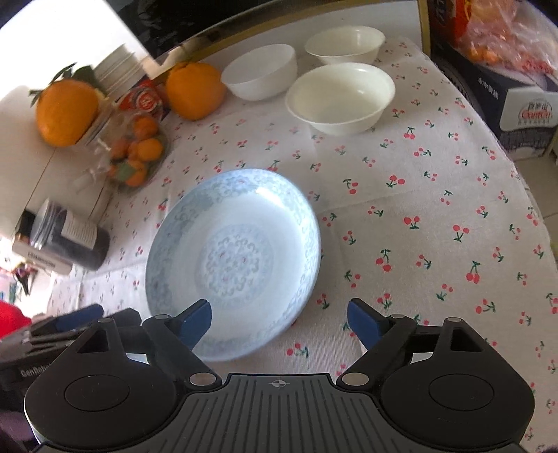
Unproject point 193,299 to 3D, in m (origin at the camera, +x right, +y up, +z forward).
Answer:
(-0.084, -0.056, 0.239)

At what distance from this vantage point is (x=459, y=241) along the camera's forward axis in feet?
0.568

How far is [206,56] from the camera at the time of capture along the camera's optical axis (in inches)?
13.86

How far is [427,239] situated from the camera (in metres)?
0.185

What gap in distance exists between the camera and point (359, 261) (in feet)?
0.660

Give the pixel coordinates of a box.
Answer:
(515,104)

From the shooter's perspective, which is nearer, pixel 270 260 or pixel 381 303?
pixel 381 303

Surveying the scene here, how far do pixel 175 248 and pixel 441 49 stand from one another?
733 mm

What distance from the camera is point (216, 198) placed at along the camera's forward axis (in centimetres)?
26.8

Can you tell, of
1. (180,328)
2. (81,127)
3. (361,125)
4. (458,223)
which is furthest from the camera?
(81,127)

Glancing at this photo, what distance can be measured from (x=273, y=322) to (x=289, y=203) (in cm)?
10.2

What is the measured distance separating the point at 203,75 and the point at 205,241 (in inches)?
9.86

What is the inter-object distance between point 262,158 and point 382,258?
0.567ft

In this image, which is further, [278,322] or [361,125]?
[361,125]

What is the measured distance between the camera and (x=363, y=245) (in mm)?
205

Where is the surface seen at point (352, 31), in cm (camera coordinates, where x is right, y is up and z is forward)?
(10.9, 31.7, 28.7)

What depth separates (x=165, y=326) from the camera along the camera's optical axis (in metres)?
0.084

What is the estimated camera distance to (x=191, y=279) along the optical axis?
247mm
